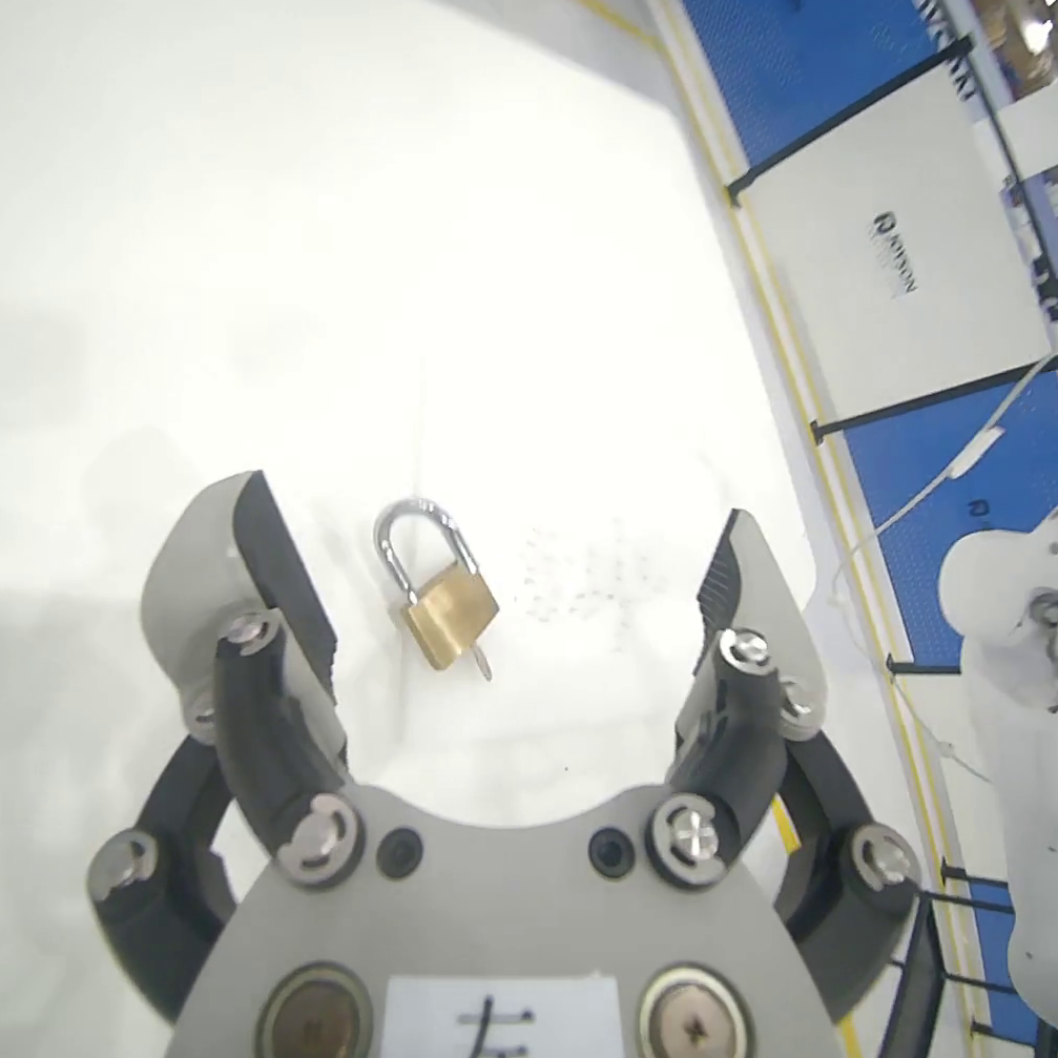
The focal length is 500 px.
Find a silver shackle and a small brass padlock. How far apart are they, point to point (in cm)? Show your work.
Silver shackle: pixel (427, 507), depth ≈ 24.4 cm
Small brass padlock: pixel (445, 616), depth ≈ 22.5 cm
Gap across the image ≈ 5.0 cm
Depth gap = 24.4 − 22.5 = 1.9 cm
Distance = √(gap across the image² + depth gap²) = √(5.0² + 1.9²) = 5.3 cm
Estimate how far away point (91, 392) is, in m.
0.16
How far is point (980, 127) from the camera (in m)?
2.01
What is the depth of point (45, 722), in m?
0.14
